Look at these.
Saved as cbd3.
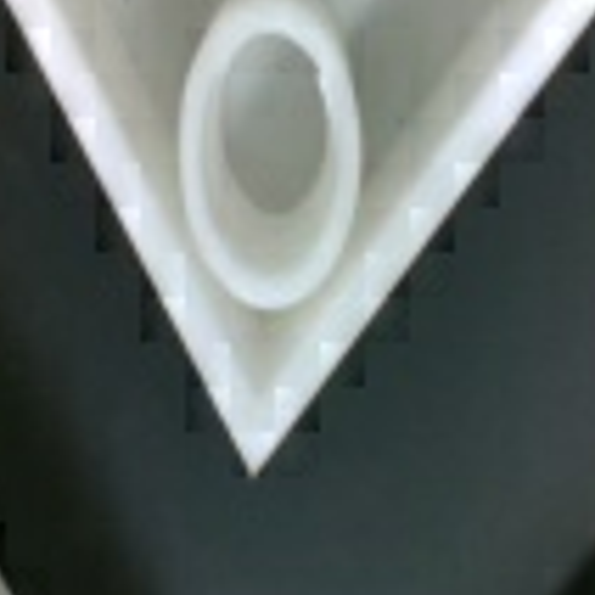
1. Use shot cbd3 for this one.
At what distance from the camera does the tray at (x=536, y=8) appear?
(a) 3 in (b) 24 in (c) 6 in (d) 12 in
c
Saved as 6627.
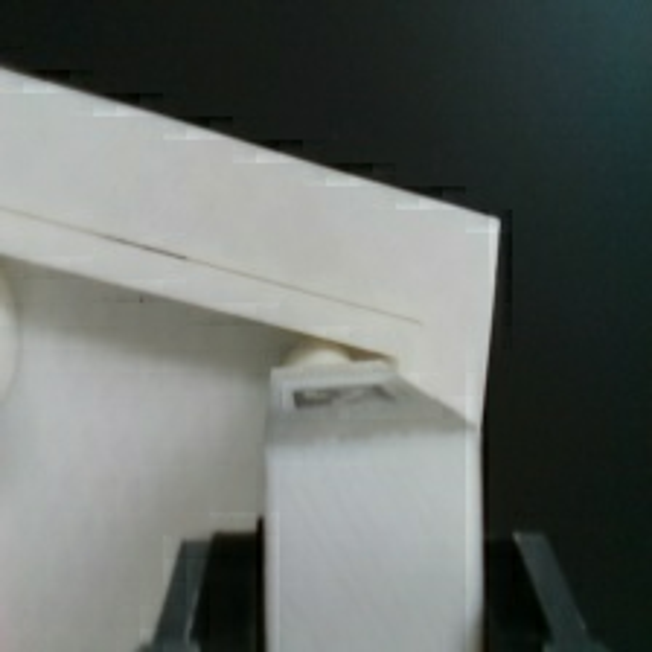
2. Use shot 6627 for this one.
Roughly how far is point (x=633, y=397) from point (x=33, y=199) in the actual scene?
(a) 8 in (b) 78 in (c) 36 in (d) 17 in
a
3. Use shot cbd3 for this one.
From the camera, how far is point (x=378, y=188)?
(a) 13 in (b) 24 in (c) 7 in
c
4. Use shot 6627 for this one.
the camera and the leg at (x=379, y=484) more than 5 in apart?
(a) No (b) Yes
a
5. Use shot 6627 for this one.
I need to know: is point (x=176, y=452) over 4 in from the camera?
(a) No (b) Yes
b
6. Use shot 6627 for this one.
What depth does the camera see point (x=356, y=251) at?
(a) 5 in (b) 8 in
a
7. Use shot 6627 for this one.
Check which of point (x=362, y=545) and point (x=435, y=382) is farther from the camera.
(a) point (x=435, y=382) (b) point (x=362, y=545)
a
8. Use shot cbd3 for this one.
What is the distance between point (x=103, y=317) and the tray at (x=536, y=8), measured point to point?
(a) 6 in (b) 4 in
b
